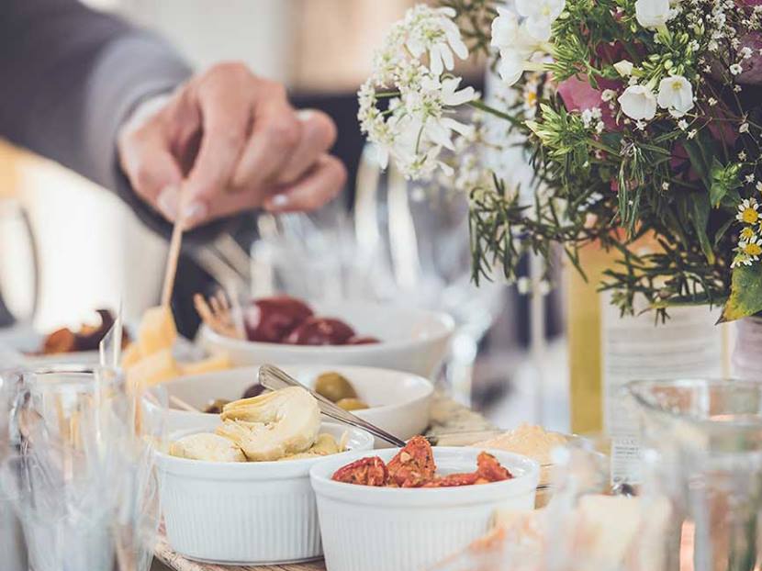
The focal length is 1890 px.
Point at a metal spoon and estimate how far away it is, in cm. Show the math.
Pixel: (325, 405)
Edges: (261, 370), (404, 445)
Size in the image = sqrt((404 - 261)^2 + (445 - 370)^2) = 161 px
Physical size ≈ 7.3 cm
Depth = focal length * physical size / size in the image = 1890 * 7.3 / 161 = 85.7 cm
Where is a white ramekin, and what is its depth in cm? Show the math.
Pixel: (410, 516)
Edges: (322, 540), (537, 481)
Size in the image = sqrt((537 - 322)^2 + (540 - 481)^2) = 223 px
Physical size ≈ 8.6 cm
Depth = focal length * physical size / size in the image = 1890 * 8.6 / 223 = 72.9 cm
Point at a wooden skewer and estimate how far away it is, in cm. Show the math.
Pixel: (173, 256)
Edges: (165, 307), (183, 198)
Size in the image = sqrt((183 - 165)^2 + (307 - 198)^2) = 110 px
Physical size ≈ 6.0 cm
Depth = focal length * physical size / size in the image = 1890 * 6.0 / 110 = 103.1 cm
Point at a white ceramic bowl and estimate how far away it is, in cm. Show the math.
Pixel: (369, 382)
Edges: (163, 386), (430, 398)
Size in the image = sqrt((430 - 163)^2 + (398 - 386)^2) = 267 px
Physical size ≈ 13.4 cm
Depth = focal length * physical size / size in the image = 1890 * 13.4 / 267 = 94.9 cm
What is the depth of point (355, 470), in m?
0.747
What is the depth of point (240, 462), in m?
0.778
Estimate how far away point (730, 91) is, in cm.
75.7
